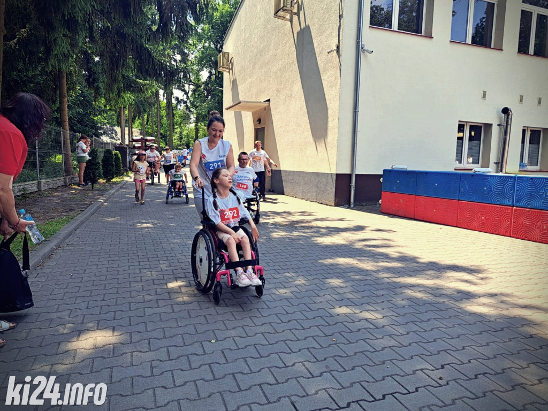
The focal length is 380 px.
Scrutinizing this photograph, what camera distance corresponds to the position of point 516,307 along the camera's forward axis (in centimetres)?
408

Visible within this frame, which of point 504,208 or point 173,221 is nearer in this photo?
point 504,208

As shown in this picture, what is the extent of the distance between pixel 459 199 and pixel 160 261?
668 cm

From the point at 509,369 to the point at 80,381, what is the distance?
3.12 metres

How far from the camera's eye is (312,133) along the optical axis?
1308 centimetres

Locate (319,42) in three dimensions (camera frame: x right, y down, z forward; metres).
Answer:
(1.52, -5.47, 12.65)

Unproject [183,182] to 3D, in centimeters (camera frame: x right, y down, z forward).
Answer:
(-302, -76, 1262)

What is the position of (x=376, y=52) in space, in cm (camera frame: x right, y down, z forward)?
(313, -469, 1152)

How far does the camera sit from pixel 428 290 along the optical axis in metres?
4.55

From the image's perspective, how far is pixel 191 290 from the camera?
4441mm

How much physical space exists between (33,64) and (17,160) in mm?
10293

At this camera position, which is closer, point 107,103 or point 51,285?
point 51,285

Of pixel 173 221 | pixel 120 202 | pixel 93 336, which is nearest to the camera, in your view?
pixel 93 336

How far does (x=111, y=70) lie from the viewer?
1353 cm

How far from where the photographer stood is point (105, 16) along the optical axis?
39.1 feet

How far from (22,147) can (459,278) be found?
5171 mm

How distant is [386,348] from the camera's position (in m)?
3.14

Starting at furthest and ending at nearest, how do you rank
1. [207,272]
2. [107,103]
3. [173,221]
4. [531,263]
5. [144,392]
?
[107,103], [173,221], [531,263], [207,272], [144,392]

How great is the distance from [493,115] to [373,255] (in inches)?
403

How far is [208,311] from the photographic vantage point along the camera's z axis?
385 cm

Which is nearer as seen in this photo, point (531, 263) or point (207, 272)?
point (207, 272)

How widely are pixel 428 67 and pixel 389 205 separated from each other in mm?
5054

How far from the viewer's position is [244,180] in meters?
8.33
